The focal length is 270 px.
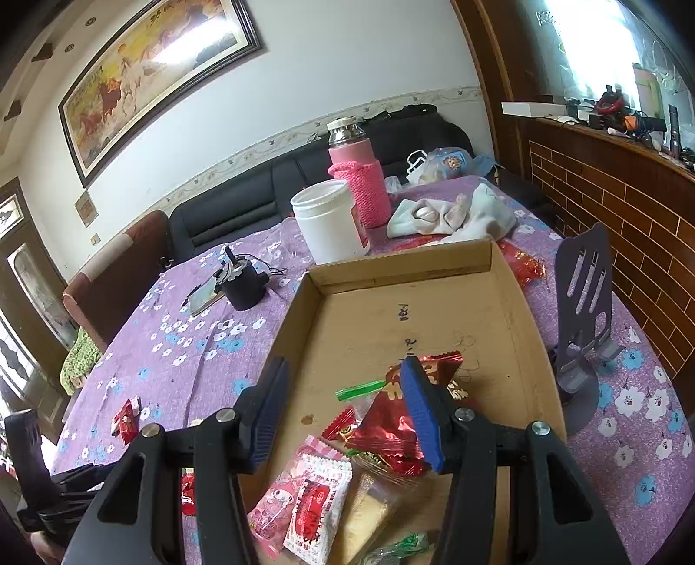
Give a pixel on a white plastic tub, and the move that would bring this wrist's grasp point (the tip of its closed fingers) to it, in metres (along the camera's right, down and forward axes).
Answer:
(329, 221), offset (-0.020, -0.126, 0.199)

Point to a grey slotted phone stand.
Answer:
(582, 313)

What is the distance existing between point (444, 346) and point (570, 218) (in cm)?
92.6

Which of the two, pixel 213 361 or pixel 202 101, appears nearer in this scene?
pixel 213 361

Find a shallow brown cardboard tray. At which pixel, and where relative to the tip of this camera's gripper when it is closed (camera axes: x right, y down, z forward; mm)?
(513,304), offset (138, -27, 61)

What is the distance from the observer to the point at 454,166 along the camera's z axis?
90.4 centimetres

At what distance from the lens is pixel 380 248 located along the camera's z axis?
1.226ft

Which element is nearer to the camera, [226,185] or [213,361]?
[213,361]

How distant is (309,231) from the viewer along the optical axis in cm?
34.4

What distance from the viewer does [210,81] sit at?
1.101 meters

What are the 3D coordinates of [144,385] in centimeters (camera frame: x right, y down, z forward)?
(-30.5, 14.1, 30.4)

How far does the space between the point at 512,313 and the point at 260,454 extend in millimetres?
210

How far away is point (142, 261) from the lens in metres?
1.317

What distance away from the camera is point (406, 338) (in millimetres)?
228

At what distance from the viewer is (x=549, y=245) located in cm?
25.6

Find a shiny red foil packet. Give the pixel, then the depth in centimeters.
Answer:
(386,421), 12.0 centimeters

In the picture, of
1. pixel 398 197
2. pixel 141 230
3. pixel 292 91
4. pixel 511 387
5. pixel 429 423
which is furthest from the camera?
pixel 141 230

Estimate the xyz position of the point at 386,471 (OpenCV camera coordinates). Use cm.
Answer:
(2.5, 10.6, 13.2)

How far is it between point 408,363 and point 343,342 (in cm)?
14.5

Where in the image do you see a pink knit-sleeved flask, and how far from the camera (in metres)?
(360, 183), 0.384 metres

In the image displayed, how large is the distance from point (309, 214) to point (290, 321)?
144mm

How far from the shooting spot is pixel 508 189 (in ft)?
2.800
